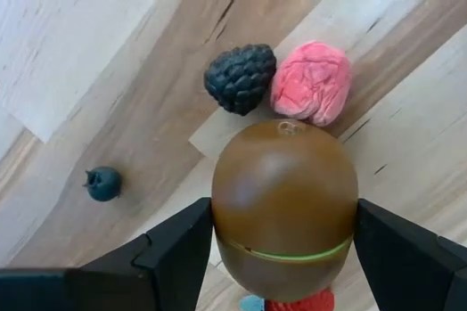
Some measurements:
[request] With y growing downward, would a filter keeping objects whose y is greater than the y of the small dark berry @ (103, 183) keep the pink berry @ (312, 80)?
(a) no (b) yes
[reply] (a) no
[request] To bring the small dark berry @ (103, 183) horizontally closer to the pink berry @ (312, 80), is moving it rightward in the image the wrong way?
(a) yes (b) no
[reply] (b) no
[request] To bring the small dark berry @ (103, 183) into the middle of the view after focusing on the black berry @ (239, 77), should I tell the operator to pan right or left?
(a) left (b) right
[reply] (a) left
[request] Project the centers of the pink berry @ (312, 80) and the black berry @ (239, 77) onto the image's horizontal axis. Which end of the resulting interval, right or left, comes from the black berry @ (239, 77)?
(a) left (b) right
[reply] (a) left
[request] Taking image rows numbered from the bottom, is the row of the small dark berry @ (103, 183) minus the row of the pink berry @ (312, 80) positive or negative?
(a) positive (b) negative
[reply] (b) negative
